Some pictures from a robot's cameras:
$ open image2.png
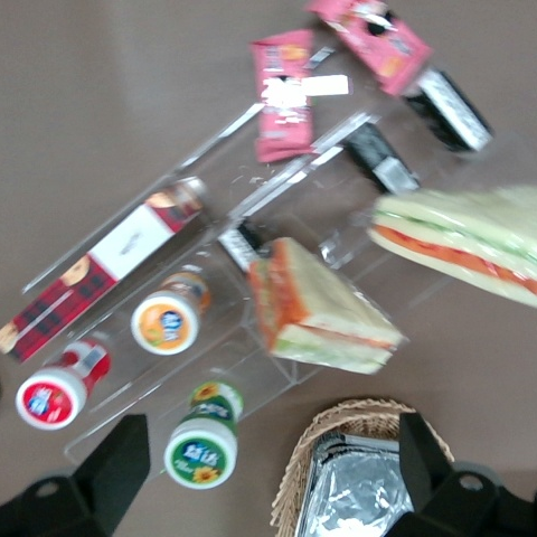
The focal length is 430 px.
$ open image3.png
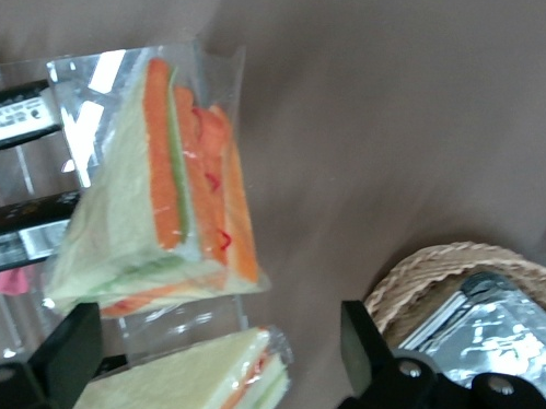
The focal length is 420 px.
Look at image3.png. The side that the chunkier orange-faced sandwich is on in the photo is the left.
